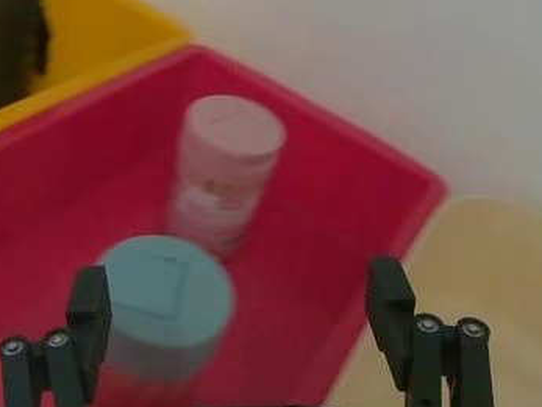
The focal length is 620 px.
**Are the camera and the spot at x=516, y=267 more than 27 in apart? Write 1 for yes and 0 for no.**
0

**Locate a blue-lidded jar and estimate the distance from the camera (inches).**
x=164, y=314, 8.0 in

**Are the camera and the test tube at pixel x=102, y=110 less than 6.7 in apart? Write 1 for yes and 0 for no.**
No test tube in view, so I can't say.

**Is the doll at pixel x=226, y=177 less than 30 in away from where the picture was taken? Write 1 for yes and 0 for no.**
I don't see a doll.

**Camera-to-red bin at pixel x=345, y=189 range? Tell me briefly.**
That's 14.2 in.

